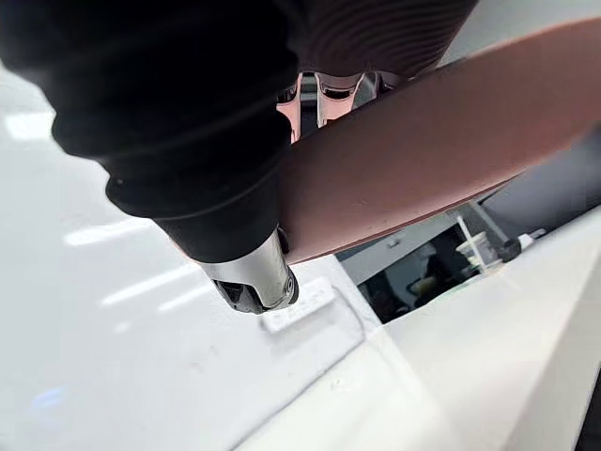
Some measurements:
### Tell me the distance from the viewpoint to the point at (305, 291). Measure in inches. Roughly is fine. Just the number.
27

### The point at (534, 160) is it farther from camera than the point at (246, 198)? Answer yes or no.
Yes.

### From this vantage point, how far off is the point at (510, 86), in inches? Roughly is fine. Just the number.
3

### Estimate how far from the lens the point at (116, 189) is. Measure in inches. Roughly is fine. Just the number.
2

